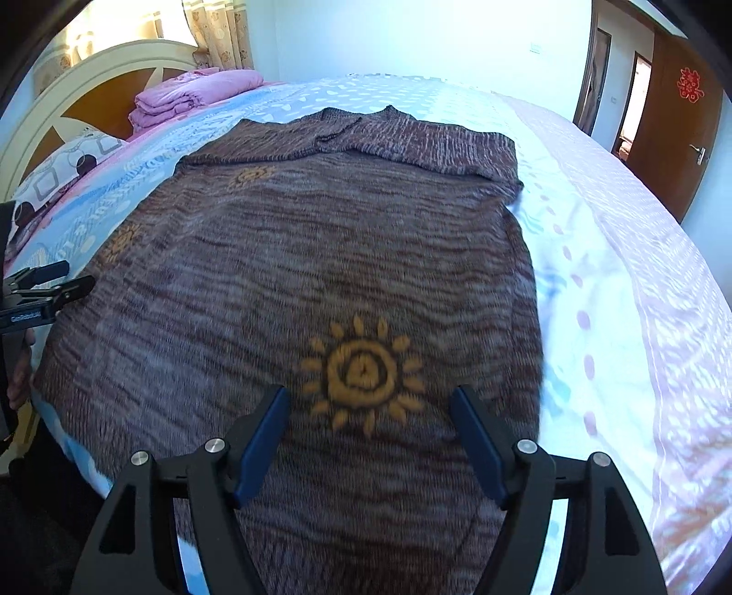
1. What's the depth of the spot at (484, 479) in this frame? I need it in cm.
7.2 cm
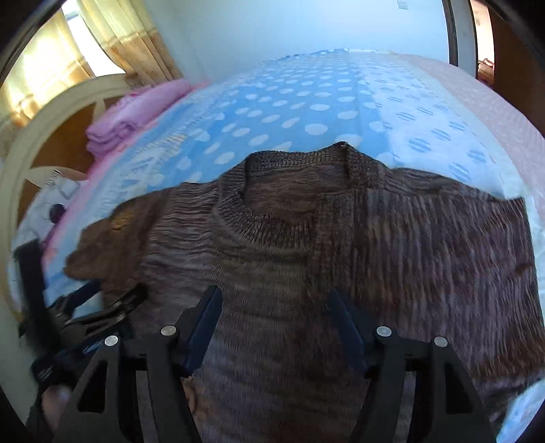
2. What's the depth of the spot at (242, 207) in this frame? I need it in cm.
19.3 cm
